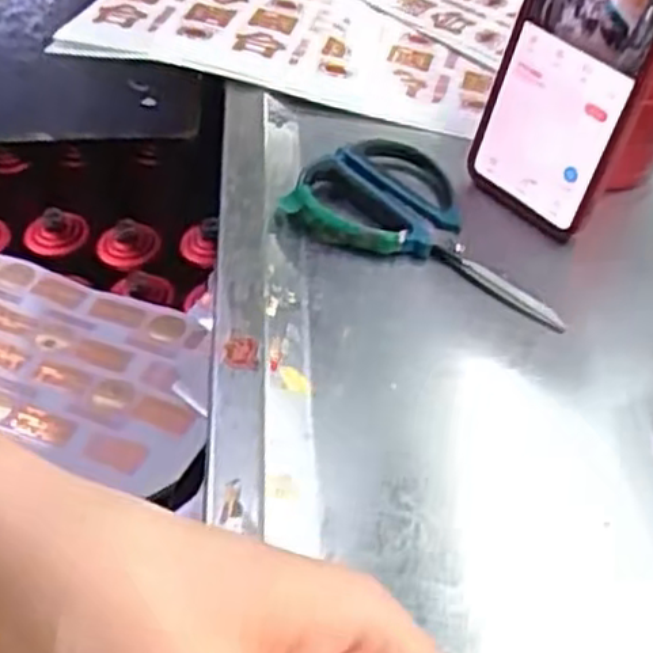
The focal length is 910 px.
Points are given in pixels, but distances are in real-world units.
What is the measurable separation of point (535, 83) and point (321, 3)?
23.8 cm

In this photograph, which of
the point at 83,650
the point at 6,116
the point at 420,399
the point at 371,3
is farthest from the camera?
the point at 6,116

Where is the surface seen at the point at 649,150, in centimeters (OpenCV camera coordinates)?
(18.9, -10.3, 52.5)

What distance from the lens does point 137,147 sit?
1249 mm

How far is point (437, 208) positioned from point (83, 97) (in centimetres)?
90.5

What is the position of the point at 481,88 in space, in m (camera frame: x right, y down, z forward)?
(0.107, -0.163, 0.623)

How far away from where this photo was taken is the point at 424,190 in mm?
511

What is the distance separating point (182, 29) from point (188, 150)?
631 millimetres

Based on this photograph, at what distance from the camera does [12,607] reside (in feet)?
0.64

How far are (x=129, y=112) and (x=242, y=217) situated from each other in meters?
0.84

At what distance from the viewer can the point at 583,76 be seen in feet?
1.53

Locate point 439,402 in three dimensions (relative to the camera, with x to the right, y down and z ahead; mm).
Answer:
(52, 35, 414)

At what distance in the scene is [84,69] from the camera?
1.28 meters

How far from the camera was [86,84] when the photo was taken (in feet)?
4.18

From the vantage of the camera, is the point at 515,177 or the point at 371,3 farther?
the point at 371,3

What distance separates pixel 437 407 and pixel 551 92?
7.43 inches

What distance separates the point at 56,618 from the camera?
18.7 centimetres

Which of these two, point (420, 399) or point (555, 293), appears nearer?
point (420, 399)

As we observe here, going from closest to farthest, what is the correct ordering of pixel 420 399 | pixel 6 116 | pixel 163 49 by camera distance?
pixel 420 399, pixel 163 49, pixel 6 116

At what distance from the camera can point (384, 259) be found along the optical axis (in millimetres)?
482

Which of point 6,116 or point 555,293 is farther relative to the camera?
point 6,116

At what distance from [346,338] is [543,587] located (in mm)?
152

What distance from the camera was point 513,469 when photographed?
15.26 inches
